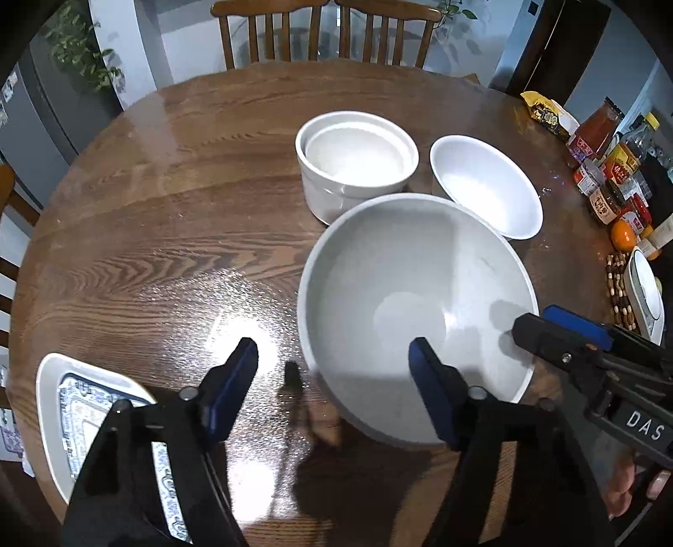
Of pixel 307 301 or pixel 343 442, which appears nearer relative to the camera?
pixel 307 301

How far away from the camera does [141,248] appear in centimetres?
18.2

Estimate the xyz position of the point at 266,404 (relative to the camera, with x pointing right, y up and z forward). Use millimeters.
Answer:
(-46, -83, 146)

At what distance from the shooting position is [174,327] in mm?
160

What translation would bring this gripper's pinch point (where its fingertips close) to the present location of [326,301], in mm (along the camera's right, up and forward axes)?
(-6, 21, 5)

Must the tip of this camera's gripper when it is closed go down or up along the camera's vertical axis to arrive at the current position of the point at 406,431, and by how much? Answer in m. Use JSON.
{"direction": "down", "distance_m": 0.038}

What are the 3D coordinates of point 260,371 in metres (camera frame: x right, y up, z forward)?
(-0.051, -0.063, 0.155)

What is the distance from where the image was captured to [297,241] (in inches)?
7.71

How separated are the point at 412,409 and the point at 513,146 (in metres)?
0.40

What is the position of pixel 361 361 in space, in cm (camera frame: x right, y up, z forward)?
(1.3, -5.0, 14.3)

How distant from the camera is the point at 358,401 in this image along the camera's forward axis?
0.11m

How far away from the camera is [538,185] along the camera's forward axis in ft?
0.87

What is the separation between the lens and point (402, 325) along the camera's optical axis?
16.9 centimetres

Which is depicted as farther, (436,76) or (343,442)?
(436,76)

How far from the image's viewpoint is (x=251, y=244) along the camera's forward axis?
0.629 feet

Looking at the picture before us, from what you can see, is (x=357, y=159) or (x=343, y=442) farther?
(x=357, y=159)

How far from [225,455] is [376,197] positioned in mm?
195

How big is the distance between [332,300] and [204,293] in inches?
3.98

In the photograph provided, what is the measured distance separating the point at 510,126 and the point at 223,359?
20.97 inches

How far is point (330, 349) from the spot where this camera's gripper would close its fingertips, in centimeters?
0.7

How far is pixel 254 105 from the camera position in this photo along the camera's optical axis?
0.905 feet

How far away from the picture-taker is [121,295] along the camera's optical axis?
0.16 meters

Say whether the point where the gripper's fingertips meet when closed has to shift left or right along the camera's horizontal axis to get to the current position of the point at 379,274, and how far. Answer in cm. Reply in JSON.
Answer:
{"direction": "right", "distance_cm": 2.7}

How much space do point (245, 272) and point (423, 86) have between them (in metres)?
0.42

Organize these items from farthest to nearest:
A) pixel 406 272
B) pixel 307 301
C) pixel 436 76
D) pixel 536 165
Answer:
pixel 436 76 → pixel 536 165 → pixel 406 272 → pixel 307 301

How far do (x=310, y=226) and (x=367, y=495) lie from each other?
20.4 centimetres

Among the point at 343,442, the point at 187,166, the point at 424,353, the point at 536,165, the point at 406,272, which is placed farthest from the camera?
the point at 536,165
